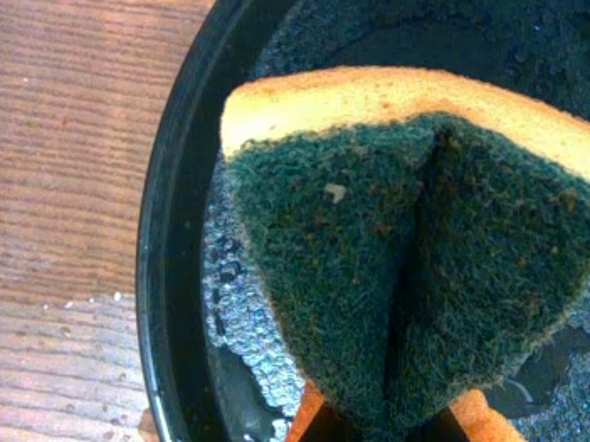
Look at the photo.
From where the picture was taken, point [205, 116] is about 191 millimeters away.
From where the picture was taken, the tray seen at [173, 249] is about 193 millimeters away.
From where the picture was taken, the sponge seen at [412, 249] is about 72 millimeters away.
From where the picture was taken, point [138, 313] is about 190 millimeters away.
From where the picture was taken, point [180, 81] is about 186 millimeters away.
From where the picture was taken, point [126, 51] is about 208 millimeters away.
